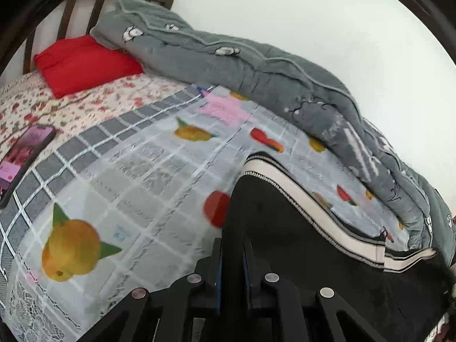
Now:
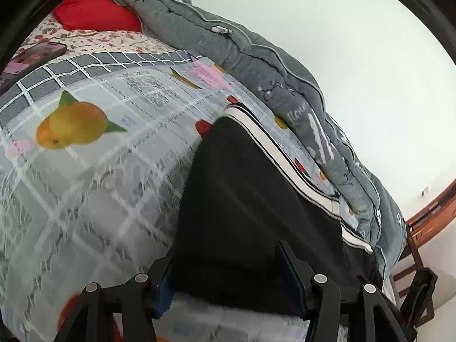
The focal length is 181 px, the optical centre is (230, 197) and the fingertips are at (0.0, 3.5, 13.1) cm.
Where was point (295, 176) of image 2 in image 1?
[334, 229]
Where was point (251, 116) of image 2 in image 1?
[277, 165]
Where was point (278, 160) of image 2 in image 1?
[315, 217]
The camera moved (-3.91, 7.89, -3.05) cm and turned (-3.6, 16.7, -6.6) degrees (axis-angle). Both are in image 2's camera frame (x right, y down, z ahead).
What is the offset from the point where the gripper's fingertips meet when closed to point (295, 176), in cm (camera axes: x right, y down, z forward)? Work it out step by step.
Match in image 1: (334, 229)
Lens distortion: too large to triangulate
Depth ≈ 27.3 cm
Right of the camera ≈ 10.2 cm
Down from the camera ≈ -3.4 cm
Offset = (right, down, depth) - fingertips = (10.2, -3.4, 27.3) - (0.0, 3.5, 13.1) = (10.2, -6.9, 14.2) cm
Would closing now pinch that exact spot? no
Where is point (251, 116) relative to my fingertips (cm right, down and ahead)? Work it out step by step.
Match in image 1: (277, 165)
Lens distortion: too large to triangulate
Depth ≈ 24.9 cm
Right of the camera ≈ 3.1 cm
Down from the camera ≈ -12.1 cm
Offset = (right, down, depth) - fingertips = (3.1, -12.1, 24.9) - (0.0, 3.5, 13.1) = (3.1, -15.6, 11.8) cm
Would closing now pinch that exact spot? no
